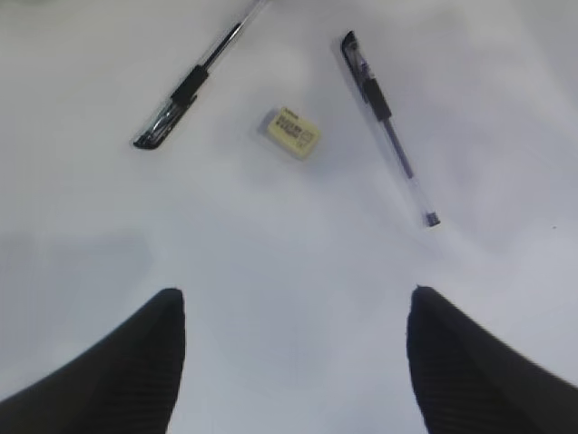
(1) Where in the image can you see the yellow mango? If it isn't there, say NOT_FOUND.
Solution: NOT_FOUND
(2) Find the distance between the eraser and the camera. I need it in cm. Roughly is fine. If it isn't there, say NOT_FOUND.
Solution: 29
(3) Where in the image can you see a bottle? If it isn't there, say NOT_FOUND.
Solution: NOT_FOUND
